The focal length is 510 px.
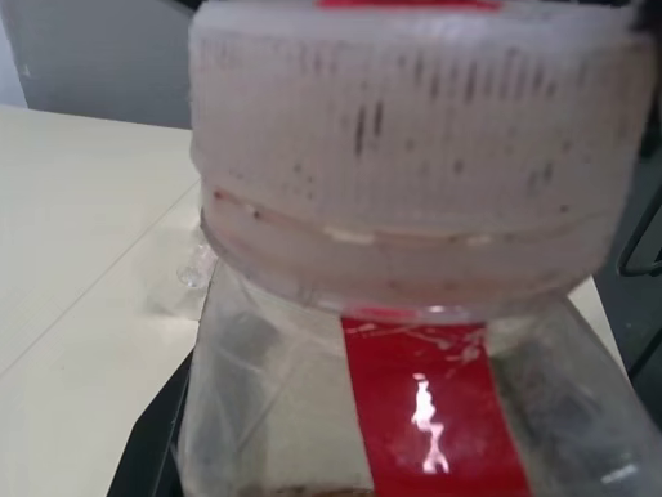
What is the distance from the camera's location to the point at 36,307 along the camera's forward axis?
0.364 meters

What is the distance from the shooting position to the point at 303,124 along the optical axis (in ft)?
0.214

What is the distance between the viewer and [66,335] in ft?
1.111

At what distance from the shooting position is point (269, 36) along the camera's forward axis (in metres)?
0.065

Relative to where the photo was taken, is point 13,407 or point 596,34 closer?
point 596,34

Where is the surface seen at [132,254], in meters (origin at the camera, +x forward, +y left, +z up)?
(0.426, 0.170, -0.005)

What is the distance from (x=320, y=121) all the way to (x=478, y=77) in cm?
2.0

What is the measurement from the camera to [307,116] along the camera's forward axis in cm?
6.4

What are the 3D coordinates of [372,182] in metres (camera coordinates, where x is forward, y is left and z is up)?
(0.067, -0.005, 0.009)

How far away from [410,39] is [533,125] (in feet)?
0.064

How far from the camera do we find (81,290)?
382 mm

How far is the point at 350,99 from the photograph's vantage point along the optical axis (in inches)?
2.43

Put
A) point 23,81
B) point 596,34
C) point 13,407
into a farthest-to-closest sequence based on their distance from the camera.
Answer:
point 23,81 → point 13,407 → point 596,34

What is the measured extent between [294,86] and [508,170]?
0.029 m

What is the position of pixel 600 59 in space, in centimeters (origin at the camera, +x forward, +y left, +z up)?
(6.0, -3.1, 2.2)

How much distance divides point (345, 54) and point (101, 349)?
1.063 feet

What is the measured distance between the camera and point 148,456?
0.064 m

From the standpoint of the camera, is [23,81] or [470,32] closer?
[470,32]

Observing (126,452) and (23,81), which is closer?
(126,452)

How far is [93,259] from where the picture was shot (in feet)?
1.373

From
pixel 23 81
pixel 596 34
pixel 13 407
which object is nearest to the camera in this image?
pixel 596 34

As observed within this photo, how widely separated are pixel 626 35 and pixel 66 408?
1.042 feet
